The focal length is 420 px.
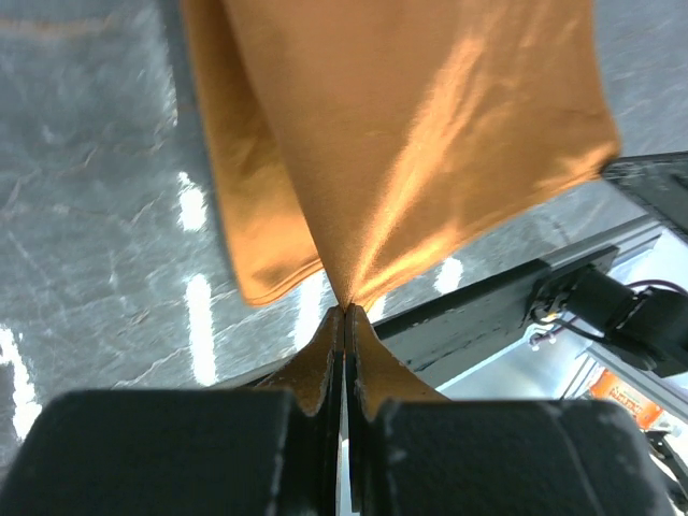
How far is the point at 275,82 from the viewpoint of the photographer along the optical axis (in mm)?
164

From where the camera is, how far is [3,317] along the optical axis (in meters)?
0.155

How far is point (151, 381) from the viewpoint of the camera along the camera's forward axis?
214mm

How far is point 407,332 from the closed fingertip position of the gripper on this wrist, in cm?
21.0

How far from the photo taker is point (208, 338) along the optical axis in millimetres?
222

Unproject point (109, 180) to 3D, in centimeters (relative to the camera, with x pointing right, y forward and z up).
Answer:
(-8.7, 15.2, 2.9)

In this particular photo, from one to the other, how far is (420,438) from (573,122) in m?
0.289

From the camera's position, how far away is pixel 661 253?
2.366 feet

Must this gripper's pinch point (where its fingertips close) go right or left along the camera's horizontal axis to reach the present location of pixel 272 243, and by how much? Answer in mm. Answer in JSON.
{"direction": "left", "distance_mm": 37}

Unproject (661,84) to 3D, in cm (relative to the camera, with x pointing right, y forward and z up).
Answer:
(29.4, 39.2, 16.6)

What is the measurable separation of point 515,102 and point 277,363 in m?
0.219

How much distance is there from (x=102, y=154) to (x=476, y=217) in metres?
0.201

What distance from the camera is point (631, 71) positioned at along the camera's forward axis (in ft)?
1.125

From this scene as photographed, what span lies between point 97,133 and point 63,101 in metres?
0.013

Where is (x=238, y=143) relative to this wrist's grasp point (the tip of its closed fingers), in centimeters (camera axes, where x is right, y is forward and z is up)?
(-4.4, 2.4, 6.7)

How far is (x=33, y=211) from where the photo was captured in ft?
0.468

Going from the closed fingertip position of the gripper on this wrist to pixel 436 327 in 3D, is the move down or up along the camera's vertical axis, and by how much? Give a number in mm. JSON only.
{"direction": "down", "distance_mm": 41}

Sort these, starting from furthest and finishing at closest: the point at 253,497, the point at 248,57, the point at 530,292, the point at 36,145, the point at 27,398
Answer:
1. the point at 530,292
2. the point at 27,398
3. the point at 248,57
4. the point at 36,145
5. the point at 253,497

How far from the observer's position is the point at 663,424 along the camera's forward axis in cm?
104.9

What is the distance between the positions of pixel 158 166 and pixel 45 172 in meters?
0.036

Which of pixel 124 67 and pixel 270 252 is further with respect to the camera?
pixel 270 252

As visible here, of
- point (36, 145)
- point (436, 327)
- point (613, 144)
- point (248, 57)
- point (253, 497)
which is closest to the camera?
point (253, 497)

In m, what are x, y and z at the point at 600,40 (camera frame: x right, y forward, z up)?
(0.175, 0.292, 0.154)

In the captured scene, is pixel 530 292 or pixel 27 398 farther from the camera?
pixel 530 292

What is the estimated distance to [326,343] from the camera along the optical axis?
0.104 metres

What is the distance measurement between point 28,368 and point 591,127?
1.074ft

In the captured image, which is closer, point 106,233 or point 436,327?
point 106,233
